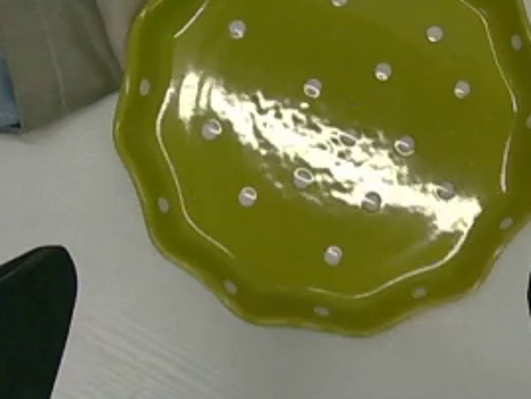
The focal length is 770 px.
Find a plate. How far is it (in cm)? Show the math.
Location: (334, 111)
Opposite edges: (141, 206), (530, 32)
Apparent span = sqrt((530 - 141)^2 + (206 - 32)^2) = 426 px
True span ≈ 19.1 cm
Distance = focal length * true span / apparent span = 770 * 19.1 / 426 = 34.5 cm
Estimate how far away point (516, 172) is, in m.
0.357
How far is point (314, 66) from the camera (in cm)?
35.7
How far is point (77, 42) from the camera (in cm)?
34.3
